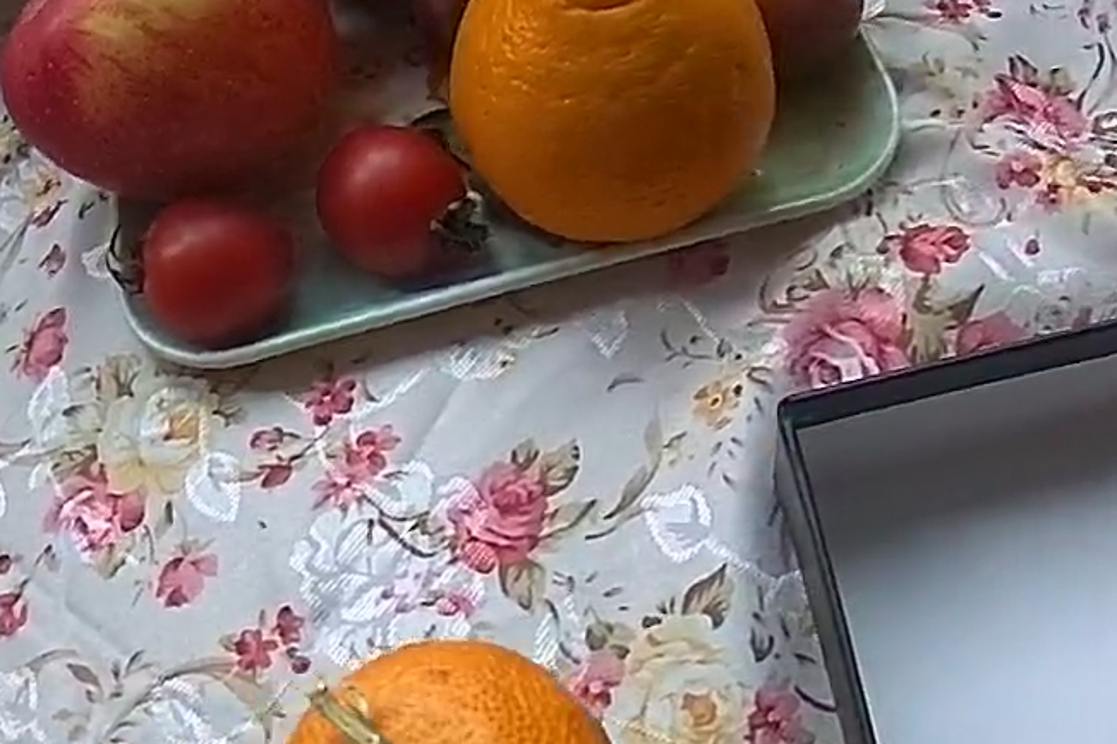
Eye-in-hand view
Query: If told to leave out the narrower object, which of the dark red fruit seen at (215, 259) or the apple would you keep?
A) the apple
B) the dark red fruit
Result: A)
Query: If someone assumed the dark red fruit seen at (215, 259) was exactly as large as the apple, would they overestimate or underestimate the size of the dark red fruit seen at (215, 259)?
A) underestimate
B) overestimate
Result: B)
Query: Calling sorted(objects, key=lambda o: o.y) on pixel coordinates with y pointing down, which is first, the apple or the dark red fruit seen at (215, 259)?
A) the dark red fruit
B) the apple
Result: B)
